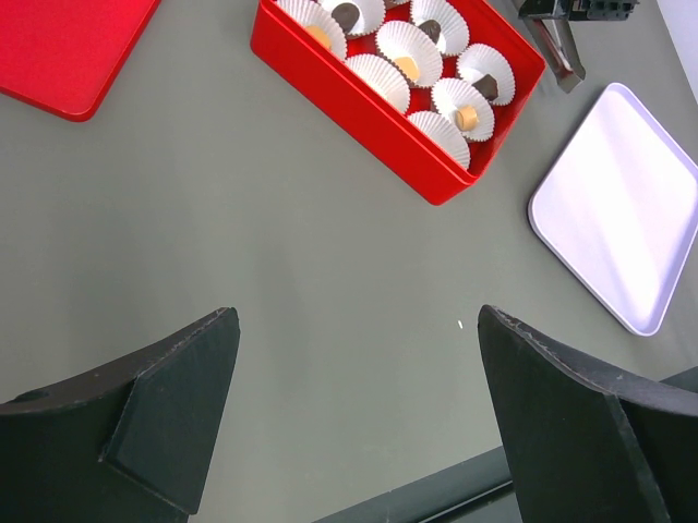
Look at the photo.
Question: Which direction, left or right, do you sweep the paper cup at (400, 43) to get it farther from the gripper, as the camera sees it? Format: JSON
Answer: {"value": "right"}

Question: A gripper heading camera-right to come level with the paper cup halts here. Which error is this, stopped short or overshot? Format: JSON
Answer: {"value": "stopped short"}

